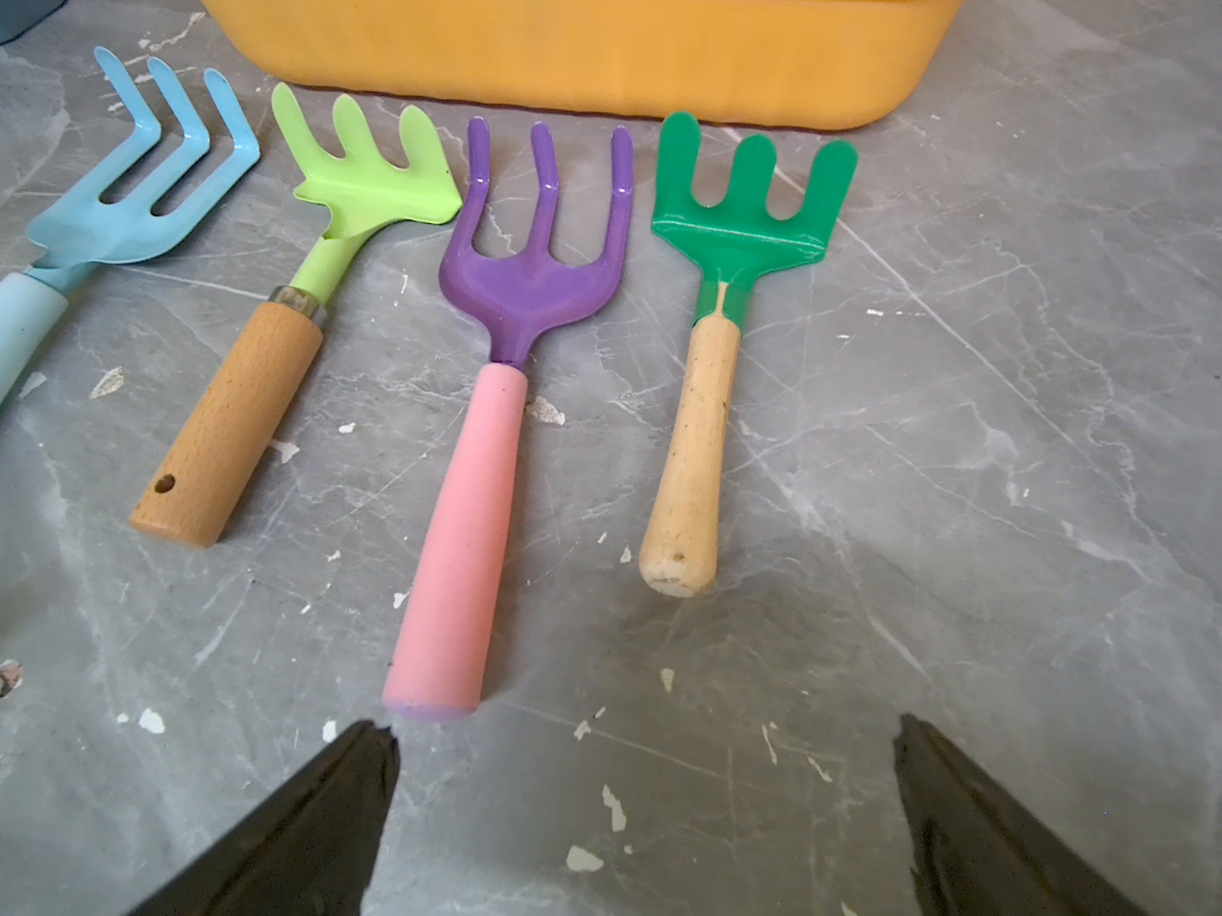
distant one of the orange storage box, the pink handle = orange storage box
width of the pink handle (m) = 0.023
